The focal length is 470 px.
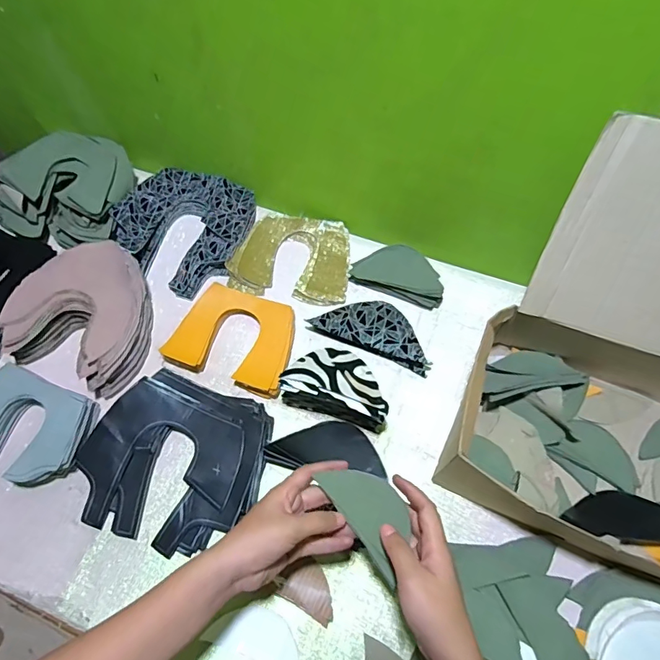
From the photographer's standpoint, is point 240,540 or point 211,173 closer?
point 240,540

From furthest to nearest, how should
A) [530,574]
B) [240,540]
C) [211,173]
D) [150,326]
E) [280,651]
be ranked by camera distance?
[211,173]
[150,326]
[530,574]
[280,651]
[240,540]

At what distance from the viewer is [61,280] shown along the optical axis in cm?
59.1

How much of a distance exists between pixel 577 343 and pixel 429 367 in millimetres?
167

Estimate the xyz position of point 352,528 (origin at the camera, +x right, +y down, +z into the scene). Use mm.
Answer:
(19, 179, 408)

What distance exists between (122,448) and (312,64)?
48.1cm

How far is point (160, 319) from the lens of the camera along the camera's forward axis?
0.643 m

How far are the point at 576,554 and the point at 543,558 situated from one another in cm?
3.5

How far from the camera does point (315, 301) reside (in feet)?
2.108

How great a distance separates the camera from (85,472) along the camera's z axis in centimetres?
50.8

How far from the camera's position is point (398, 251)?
2.136ft

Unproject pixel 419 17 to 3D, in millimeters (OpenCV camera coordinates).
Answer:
(76, -279, 466)

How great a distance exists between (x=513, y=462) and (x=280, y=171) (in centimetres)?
48.8

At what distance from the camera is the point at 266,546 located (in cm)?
36.1

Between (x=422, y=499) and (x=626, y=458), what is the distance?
29.6 cm

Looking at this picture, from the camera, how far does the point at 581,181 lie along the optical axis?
485 millimetres

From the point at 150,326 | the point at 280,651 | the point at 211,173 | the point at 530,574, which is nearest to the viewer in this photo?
the point at 280,651

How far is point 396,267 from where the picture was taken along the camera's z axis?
64.6 cm

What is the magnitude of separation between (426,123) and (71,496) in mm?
579

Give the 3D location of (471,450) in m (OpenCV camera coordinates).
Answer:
(0.160, 0.142, 0.551)

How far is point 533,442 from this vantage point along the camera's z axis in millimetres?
542

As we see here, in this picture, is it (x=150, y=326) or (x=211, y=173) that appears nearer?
(x=150, y=326)
